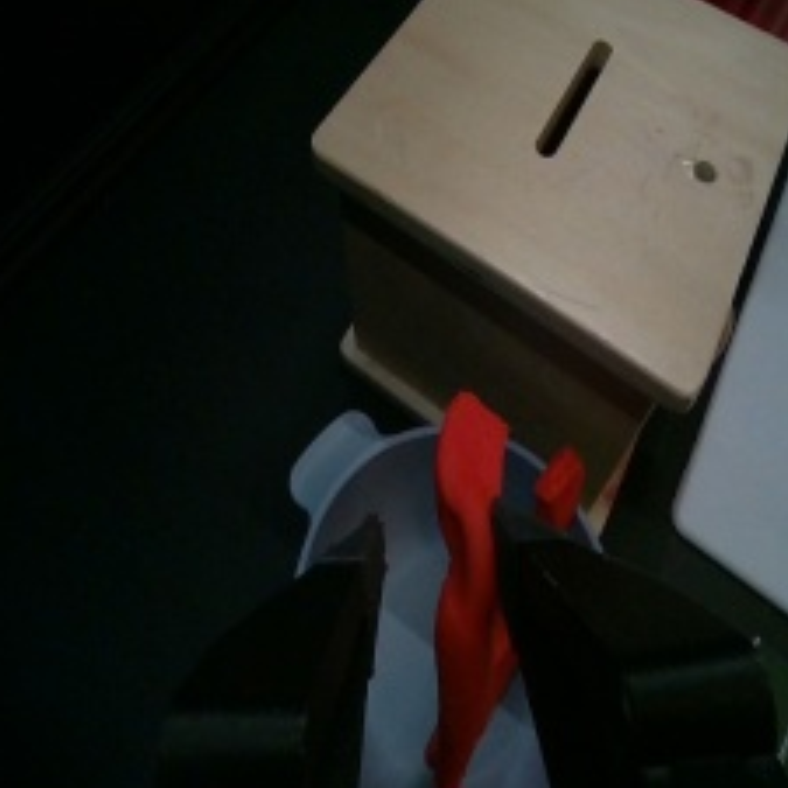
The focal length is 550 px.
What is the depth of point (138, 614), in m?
0.297
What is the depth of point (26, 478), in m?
0.325
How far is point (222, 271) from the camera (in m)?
0.369
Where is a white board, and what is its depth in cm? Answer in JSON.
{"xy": [775, 485], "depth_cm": 31.1}
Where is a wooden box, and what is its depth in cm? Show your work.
Pixel: (551, 204)
Edges: (343, 101), (731, 295)
Span in pixels = √((731 − 343)² + (295 − 101)²) = 434 px
True span ≈ 16.8 cm
Depth = focal length × true span ÷ span in pixels = 550 × 16.8 ÷ 434 = 21.3 cm
